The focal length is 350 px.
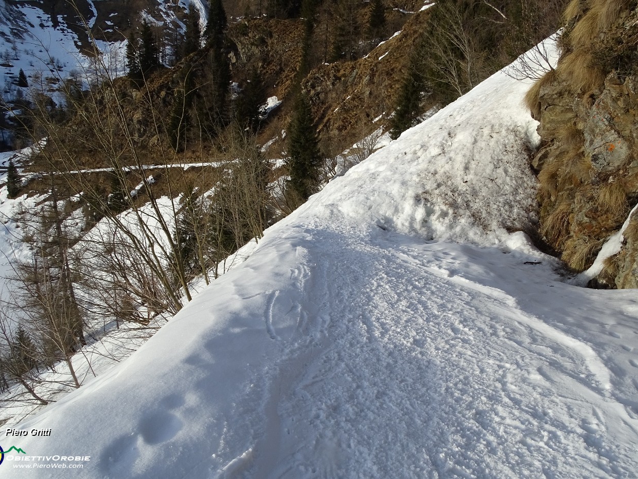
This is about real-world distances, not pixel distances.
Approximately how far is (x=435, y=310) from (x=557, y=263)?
10.3ft

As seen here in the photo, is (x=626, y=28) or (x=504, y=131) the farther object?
(x=504, y=131)

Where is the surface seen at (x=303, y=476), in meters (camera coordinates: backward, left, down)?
(-1.95, 0.09, 1.32)

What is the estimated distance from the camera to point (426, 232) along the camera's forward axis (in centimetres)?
688

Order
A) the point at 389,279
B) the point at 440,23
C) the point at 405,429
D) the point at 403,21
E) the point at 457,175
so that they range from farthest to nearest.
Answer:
the point at 403,21 > the point at 440,23 > the point at 457,175 > the point at 389,279 > the point at 405,429

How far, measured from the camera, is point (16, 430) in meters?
2.18

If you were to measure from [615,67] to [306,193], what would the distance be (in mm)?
18023

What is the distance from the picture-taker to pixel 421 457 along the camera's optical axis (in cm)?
207

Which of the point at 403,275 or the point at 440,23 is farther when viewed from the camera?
the point at 440,23

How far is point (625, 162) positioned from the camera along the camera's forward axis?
4.95 metres

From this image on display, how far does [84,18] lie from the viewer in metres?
4.01

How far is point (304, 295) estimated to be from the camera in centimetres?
393

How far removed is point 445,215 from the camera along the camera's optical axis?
695 cm

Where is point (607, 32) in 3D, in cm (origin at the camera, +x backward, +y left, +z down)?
(-522, -436, -311)

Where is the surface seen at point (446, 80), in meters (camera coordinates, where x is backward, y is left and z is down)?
(-18.76, -6.92, -8.56)

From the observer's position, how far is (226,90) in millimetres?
41556

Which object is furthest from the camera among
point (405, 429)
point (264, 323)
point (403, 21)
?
point (403, 21)

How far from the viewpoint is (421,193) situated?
7.46m

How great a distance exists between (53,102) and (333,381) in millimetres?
5490

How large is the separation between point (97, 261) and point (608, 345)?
7.95 meters

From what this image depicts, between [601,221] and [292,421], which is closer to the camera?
[292,421]

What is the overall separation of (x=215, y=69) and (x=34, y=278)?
37765mm

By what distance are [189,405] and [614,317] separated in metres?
4.16
